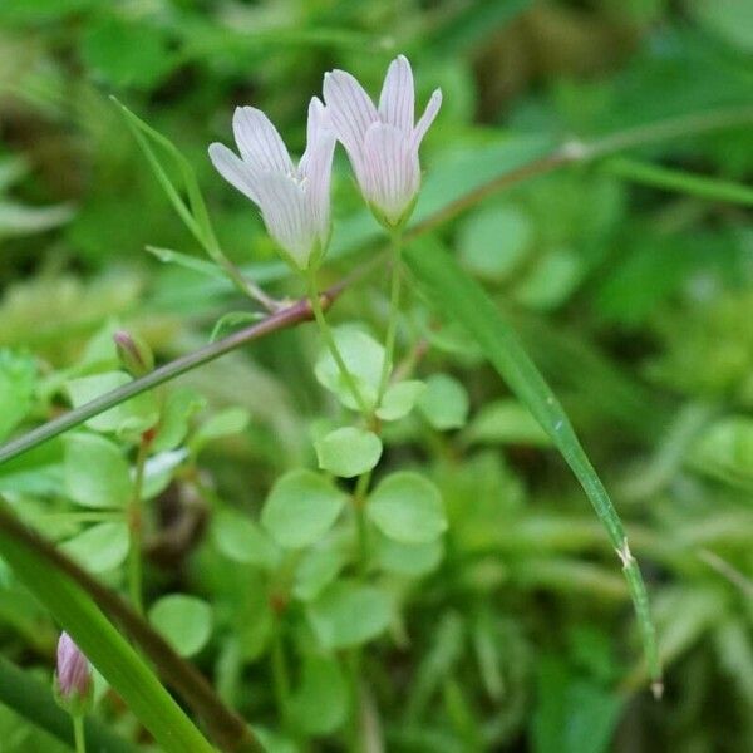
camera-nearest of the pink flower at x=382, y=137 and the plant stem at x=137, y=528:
pink flower
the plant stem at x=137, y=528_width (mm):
1
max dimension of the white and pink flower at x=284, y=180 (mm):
12
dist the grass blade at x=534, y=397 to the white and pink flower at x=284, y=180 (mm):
27
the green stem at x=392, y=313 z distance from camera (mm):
139
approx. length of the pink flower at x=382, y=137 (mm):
12
